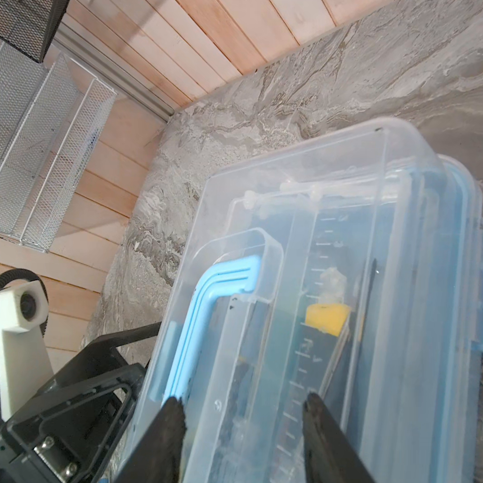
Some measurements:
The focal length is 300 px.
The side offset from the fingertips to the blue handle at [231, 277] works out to 0.2 centimeters left.
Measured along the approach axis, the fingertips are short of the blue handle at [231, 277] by 7.3 centimeters.
